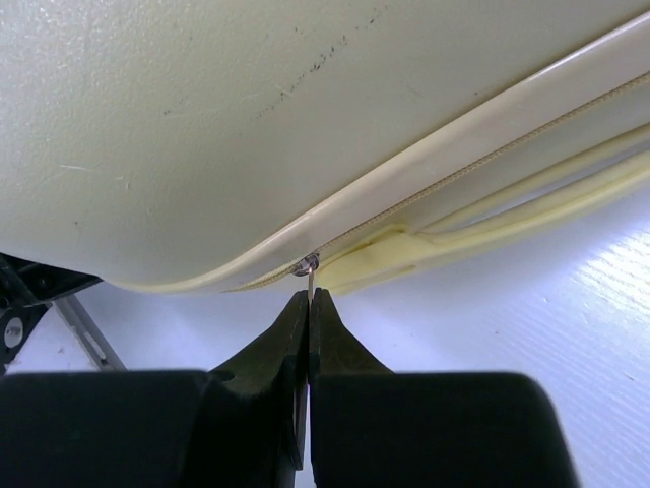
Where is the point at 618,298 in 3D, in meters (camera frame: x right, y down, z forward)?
(0.145, 0.026, 0.197)

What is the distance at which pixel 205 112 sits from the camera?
0.097 meters

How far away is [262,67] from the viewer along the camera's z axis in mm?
89

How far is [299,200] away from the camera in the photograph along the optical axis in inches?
4.52

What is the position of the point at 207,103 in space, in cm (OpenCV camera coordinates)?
(-2.8, -3.4, 9.5)

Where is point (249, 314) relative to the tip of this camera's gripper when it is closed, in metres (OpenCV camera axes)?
(-0.051, 0.030, 0.142)

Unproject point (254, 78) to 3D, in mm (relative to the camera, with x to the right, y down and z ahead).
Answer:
(-17, -38, 91)

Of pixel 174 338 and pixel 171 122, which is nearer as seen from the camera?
pixel 171 122

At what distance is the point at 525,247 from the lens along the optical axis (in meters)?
0.221

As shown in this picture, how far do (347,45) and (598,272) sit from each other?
18.7 centimetres

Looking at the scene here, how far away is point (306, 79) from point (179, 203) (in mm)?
51

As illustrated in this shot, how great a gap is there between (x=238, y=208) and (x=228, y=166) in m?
0.014

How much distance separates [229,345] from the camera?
29.3cm

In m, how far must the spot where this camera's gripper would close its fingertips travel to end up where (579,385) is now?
0.148

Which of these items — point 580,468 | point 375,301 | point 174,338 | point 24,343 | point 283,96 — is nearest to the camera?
point 283,96

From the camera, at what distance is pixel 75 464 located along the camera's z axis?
0.029m

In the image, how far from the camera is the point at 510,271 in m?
0.223

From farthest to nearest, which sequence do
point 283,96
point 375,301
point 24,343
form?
1. point 24,343
2. point 375,301
3. point 283,96

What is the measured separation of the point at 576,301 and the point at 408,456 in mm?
215

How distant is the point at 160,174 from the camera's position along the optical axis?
108 mm

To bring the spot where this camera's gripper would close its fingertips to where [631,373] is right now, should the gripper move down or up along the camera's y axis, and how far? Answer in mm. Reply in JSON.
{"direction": "down", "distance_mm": 41}

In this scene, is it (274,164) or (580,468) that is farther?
(580,468)

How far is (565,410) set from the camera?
19.7 centimetres

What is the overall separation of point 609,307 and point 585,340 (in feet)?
0.066

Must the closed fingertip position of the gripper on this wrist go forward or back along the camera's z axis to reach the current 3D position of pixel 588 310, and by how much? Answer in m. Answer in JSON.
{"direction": "forward", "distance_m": 0.053}

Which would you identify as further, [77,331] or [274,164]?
[77,331]
